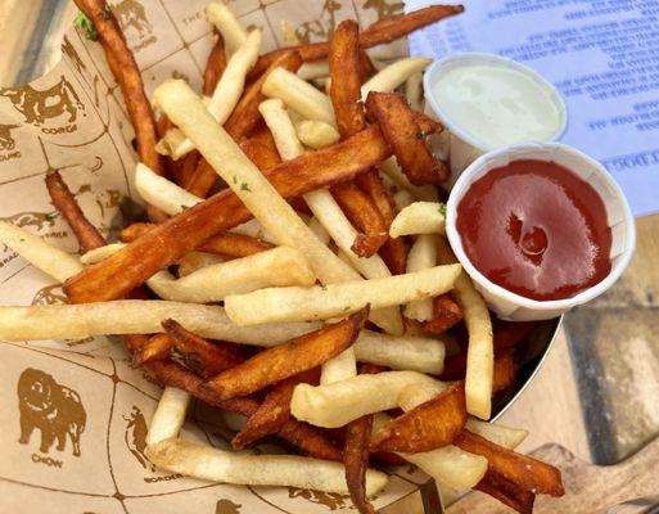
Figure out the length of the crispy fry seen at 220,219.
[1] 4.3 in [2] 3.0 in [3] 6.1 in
1
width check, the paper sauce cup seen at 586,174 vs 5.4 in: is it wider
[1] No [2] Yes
1
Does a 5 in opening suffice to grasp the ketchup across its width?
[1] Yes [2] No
1
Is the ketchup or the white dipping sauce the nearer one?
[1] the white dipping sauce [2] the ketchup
2
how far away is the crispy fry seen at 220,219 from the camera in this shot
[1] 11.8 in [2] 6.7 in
1
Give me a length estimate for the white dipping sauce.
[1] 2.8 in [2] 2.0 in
2
